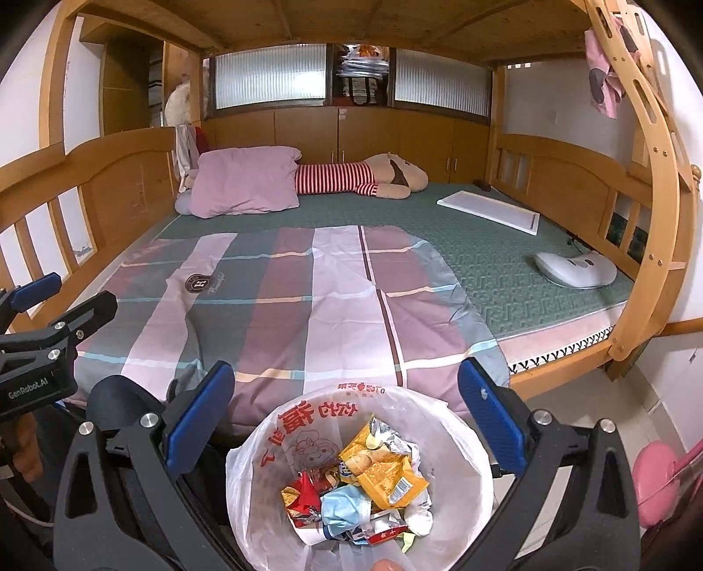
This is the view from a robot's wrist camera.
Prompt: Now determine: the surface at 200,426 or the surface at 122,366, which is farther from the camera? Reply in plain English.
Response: Depth comparison of the surface at 200,426 and the surface at 122,366: the farther is the surface at 122,366.

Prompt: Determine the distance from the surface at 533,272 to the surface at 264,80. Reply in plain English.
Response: As the crow flies, the surface at 533,272 to the surface at 264,80 is 174.9 cm.

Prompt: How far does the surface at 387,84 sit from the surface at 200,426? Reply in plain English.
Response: The vector from the surface at 200,426 to the surface at 387,84 has a length of 186.6 cm.

